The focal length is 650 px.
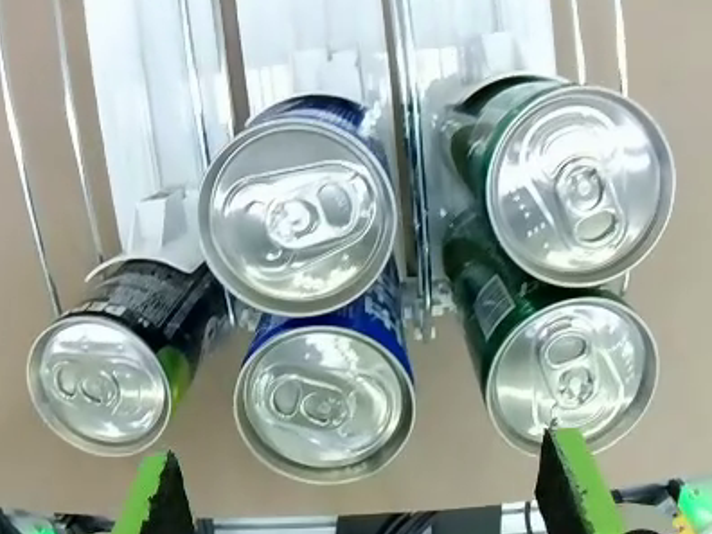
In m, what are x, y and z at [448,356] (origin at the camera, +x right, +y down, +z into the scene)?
(0.048, 0.046, 0.329)

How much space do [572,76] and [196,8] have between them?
17.5 centimetres

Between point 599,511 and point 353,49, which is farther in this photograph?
point 353,49

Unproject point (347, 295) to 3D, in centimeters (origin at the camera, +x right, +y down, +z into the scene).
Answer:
(-0.2, 0.7, 16.6)

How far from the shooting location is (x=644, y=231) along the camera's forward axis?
16.3 centimetres

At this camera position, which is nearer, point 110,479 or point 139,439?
point 139,439

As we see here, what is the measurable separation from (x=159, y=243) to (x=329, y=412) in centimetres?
11.7

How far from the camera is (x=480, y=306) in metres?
0.202

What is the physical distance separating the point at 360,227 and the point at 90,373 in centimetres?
10.3

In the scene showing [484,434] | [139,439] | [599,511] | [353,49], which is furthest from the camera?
[484,434]

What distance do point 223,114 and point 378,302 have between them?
139 millimetres

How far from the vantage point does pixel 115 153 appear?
293mm

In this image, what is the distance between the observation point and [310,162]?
158 millimetres

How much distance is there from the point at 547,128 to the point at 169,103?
190 mm

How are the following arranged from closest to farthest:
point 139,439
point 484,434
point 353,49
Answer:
point 139,439
point 353,49
point 484,434

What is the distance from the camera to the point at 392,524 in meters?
0.512

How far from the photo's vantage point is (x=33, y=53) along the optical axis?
28.3cm

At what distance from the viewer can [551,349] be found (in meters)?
0.172

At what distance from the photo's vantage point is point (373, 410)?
18.1 centimetres

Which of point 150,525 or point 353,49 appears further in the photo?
point 353,49

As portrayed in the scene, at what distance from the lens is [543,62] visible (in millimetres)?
279

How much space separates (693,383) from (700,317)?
41mm

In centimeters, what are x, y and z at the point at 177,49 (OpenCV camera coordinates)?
(-8.0, -10.0, 27.8)
